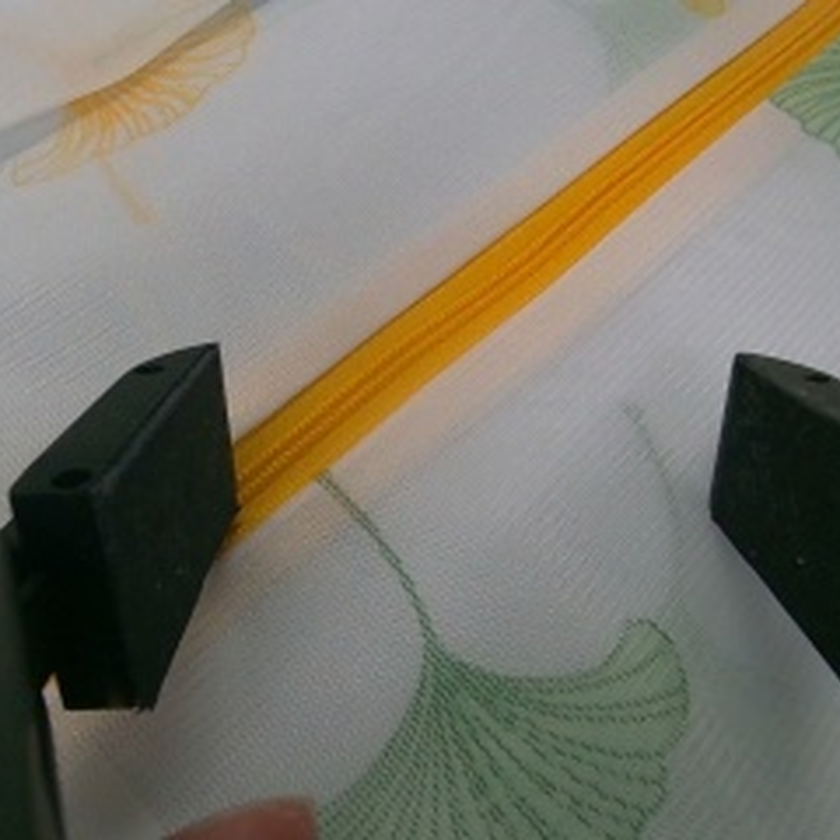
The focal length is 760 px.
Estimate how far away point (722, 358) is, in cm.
11.8
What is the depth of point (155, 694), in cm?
7.4
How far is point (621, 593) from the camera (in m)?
0.10
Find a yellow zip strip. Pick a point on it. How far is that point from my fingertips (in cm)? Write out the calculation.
Where the fingertips would meet: pixel (457, 387), depth ~ 10.8 cm
Yellow zip strip: pixel (383, 372), depth ~ 11.6 cm
Forward = object depth - fingertip depth = 11.6 - 10.8 = 0.8 cm
Right of the fingertips ~ -1.1 cm
Down from the fingertips ~ -0.3 cm
Straight-line distance = sqrt(forward**2 + right**2 + down**2) = sqrt(0.8**2 + (-1.1)**2 + (-0.3)**2) = 1.4 cm
